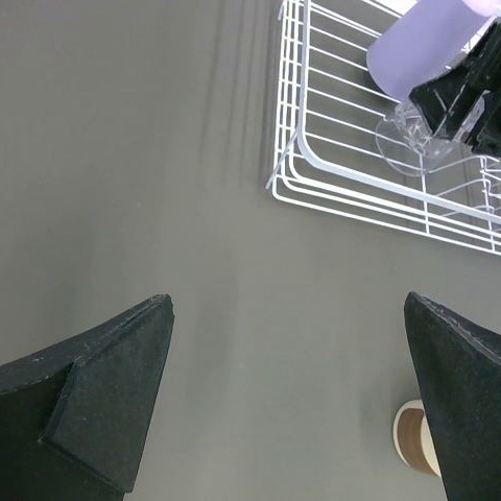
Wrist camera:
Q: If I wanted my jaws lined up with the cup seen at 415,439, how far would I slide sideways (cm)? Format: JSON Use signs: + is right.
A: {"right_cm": 11.6}
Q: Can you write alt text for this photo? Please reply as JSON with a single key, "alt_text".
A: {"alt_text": "View from a gripper with two dark fingers above a grey surface, with a white wire rack holding a lavender item in the upper right corner."}
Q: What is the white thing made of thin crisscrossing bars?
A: A wire dish rack or basket
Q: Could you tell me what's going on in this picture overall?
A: Two dark, wedge-shaped gripper fingers reach in from the lower corners over a plain grey surface. At the upper right is a white wire rack holding a lavender cup-like item, a clear glass-like piece and something black. A round item, pale outside and brown inside, lies partly hidden at the lower right.
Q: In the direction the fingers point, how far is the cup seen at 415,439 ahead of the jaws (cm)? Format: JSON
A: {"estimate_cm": 2.4}
